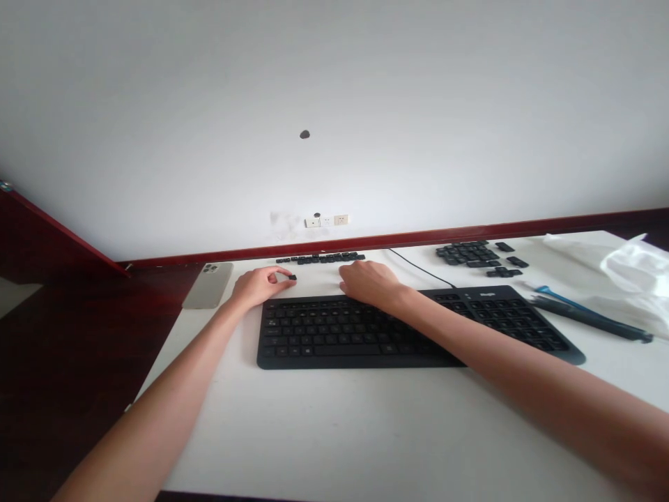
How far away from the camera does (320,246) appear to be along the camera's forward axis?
61.06 inches

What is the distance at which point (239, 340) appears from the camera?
13.39 inches

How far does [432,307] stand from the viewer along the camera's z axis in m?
0.309

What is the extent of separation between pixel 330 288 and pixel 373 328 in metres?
0.121

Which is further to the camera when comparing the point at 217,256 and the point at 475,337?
the point at 217,256

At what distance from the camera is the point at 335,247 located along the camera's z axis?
5.188 ft

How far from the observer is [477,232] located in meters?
1.627

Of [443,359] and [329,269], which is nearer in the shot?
[443,359]

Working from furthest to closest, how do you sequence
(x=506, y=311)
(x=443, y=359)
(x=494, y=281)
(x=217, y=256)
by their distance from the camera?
(x=217, y=256), (x=494, y=281), (x=506, y=311), (x=443, y=359)

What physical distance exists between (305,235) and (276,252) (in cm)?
34.6

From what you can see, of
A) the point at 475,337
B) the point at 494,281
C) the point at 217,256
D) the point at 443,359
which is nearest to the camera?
the point at 475,337

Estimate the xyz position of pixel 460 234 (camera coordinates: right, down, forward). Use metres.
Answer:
(0.727, -0.133, 1.490)

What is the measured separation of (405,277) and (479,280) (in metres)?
0.124

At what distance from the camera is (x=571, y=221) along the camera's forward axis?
199.2 centimetres

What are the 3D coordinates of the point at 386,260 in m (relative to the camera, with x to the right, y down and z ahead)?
(0.107, 0.026, 0.513)

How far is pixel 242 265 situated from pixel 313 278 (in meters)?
0.197

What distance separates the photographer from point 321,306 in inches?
15.60

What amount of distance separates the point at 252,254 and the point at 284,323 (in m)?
1.395

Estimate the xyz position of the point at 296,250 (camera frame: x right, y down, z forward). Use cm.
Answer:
(-29.0, -0.3, 157.7)

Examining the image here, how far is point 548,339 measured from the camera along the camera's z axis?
36.6cm

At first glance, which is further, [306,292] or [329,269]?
[329,269]

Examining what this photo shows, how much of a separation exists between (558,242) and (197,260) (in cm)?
196.7

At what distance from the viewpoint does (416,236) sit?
147.6 cm
